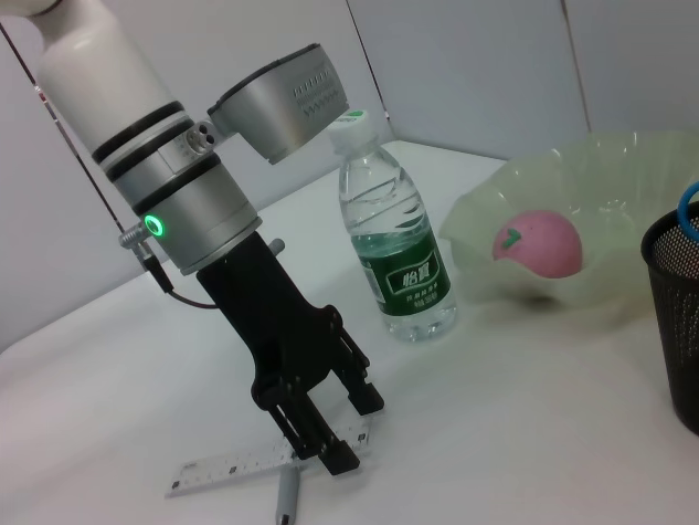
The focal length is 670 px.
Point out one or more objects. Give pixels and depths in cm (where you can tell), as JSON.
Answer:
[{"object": "pink peach", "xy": [537, 243], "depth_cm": 48.4}, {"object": "pale green fruit plate", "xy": [613, 175], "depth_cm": 57.4}, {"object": "clear water bottle", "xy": [394, 235]}]

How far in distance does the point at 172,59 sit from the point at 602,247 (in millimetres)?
566

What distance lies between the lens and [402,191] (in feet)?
1.55

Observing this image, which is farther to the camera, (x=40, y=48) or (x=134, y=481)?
(x=40, y=48)

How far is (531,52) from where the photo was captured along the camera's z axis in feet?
2.12

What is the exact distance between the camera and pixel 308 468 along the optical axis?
17.52 inches

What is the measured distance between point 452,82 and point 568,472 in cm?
53.4

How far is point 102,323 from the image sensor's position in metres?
0.78

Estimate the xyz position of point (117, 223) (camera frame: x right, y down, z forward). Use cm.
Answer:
(-29.5, -4.9, 85.9)

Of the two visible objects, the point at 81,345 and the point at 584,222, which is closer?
the point at 584,222

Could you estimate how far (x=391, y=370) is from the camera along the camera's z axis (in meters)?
0.50

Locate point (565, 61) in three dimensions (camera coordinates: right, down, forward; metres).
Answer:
(0.197, -0.183, 0.612)

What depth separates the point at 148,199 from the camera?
1.147 feet

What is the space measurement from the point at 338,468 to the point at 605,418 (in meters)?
0.16

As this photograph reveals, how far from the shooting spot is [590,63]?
588 millimetres

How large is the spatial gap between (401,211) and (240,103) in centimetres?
16.3

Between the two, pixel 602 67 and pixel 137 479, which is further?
pixel 602 67

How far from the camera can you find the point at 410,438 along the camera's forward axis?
435 millimetres
